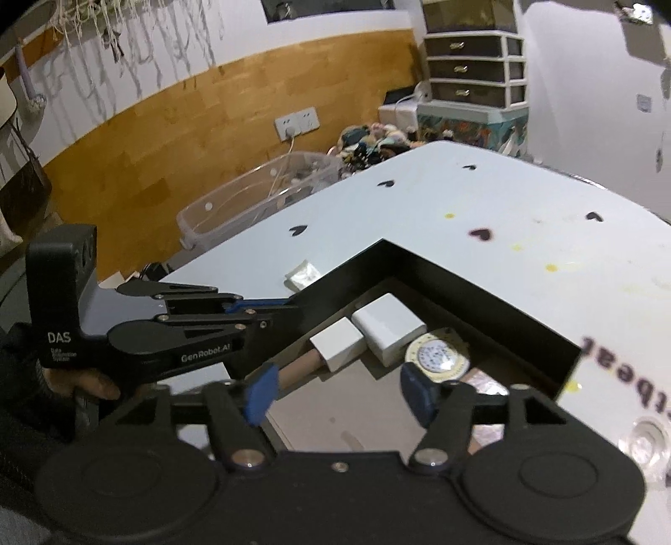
What distance is the black box at pixel (444, 274) from the camera at? Answer in mm.
Approximately 240 mm.
Depth check: which is nearer the camera, the white blocks at pixel (388, 325) or the point at (235, 248)?
The white blocks at pixel (388, 325).
What is the depth value of the point at (589, 284)? Answer in mm.
Approximately 268 mm.
Of the two, the point at (412, 181) and the point at (293, 509), which one is farther back?
The point at (412, 181).
